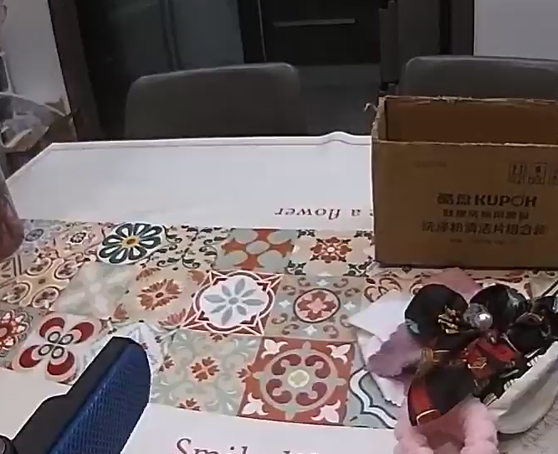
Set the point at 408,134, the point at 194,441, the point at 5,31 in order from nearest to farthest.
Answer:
the point at 194,441 → the point at 408,134 → the point at 5,31

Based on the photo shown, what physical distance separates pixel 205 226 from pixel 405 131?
0.293 metres

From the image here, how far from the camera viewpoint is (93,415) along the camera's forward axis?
0.302 ft

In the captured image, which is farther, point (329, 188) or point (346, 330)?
point (329, 188)

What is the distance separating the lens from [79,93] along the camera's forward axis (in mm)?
1976

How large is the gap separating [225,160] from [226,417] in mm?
521

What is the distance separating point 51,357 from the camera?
512 millimetres

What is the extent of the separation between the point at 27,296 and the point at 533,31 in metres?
1.556

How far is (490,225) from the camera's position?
0.503m

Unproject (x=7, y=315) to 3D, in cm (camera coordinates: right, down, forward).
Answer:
(-34.5, 11.3, 58.0)

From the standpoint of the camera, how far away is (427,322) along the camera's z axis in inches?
17.41

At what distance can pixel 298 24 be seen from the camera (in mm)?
3472

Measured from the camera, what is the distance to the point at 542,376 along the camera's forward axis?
1.112 ft

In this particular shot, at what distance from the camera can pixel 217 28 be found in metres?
1.787

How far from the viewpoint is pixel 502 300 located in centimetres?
41.0

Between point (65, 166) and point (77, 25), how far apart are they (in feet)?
3.950

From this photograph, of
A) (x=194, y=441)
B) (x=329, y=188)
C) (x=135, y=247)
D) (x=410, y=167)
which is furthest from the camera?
(x=329, y=188)

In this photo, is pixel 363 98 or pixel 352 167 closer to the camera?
pixel 352 167

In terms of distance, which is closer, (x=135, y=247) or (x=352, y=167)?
(x=135, y=247)

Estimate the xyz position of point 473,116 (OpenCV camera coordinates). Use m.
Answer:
(0.234, -0.134, 0.583)

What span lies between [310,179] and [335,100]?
2.476m

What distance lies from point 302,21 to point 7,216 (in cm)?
316.8

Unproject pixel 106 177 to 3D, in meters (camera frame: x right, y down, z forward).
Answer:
(-0.305, -0.082, 0.870)
